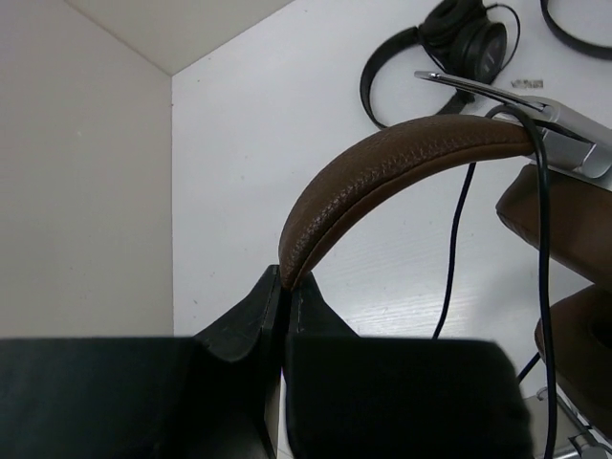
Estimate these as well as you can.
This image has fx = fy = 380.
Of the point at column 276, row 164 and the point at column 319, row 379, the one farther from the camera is the point at column 276, row 164.
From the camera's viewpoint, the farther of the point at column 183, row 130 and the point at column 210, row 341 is the point at column 183, row 130.
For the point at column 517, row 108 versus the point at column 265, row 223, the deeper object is the point at column 265, row 223.
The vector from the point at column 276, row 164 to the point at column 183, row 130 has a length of 236 millimeters.
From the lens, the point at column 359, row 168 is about 104 millimeters away.
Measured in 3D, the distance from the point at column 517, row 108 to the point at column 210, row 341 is 104 millimeters.
